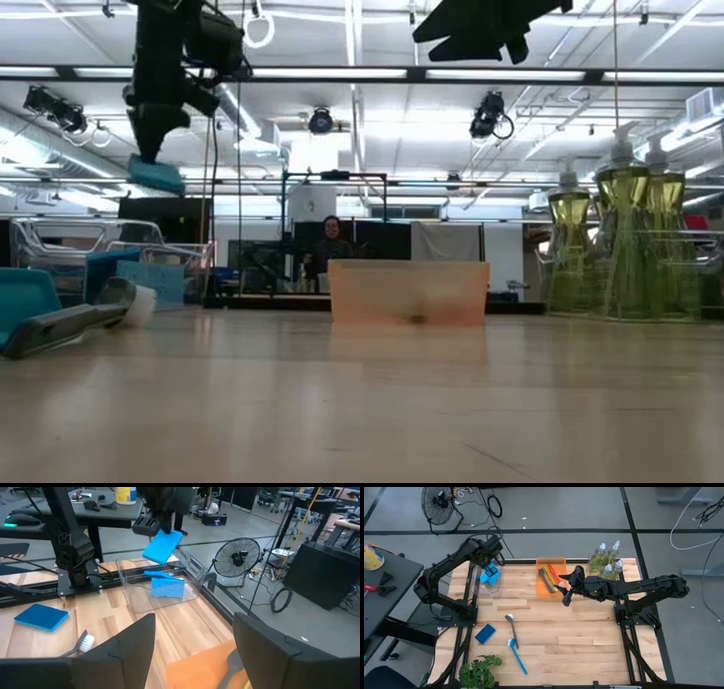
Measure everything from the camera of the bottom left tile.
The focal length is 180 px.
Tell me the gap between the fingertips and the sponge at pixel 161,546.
approximately 14.8 in
